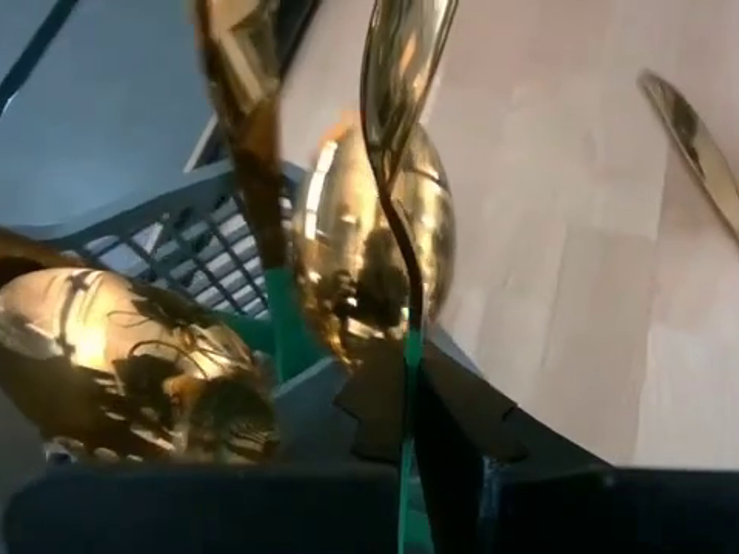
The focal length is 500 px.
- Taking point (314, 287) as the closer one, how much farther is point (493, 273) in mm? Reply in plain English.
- Around 149 mm, I think.
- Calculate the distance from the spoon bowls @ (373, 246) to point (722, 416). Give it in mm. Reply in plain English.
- My estimate is 220 mm.
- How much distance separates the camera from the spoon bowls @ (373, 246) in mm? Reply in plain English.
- The spoon bowls @ (373, 246) sits about 115 mm away.
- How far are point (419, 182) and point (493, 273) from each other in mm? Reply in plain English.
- 167 mm
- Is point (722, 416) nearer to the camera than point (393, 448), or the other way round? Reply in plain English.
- The nearer one is point (393, 448).
